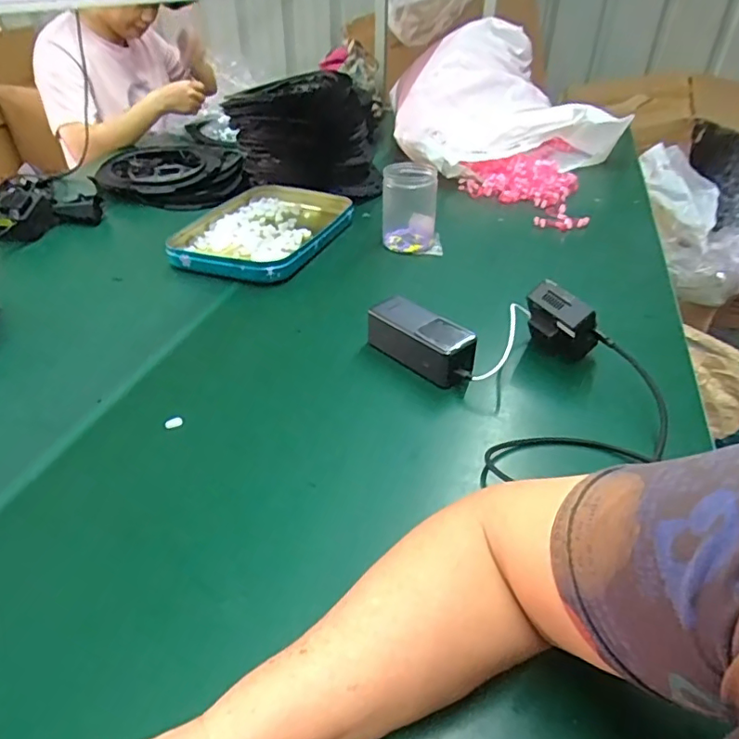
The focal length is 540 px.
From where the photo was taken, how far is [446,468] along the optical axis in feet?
1.706

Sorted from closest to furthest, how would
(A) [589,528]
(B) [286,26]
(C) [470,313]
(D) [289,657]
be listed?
(A) [589,528], (D) [289,657], (C) [470,313], (B) [286,26]

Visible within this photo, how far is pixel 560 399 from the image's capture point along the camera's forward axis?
62.4cm

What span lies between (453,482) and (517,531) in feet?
0.547

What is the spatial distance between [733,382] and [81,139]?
1.525 metres

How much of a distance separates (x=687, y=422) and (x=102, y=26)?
5.599 ft

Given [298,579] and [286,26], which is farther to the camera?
[286,26]

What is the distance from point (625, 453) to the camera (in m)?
0.531

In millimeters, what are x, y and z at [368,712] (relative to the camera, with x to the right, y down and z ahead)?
(-1, 193, 305)

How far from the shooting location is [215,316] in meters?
0.757

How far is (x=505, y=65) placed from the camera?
61.40 inches

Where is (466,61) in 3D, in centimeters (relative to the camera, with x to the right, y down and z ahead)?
(26.7, -84.7, 149.2)

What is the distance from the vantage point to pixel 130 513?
461mm

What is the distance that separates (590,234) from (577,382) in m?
0.489

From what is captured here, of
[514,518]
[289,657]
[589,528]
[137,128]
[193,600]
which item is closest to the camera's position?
[589,528]

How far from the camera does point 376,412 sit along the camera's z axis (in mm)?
586

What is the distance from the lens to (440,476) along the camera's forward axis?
510 mm

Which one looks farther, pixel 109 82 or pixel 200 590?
pixel 109 82

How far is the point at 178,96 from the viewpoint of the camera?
1.446 meters

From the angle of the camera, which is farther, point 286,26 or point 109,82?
point 286,26

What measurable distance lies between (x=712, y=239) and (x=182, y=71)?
6.790ft

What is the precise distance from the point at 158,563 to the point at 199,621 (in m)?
0.063

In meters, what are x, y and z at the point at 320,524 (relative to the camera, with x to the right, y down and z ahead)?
(-0.042, 0.132, 0.465)
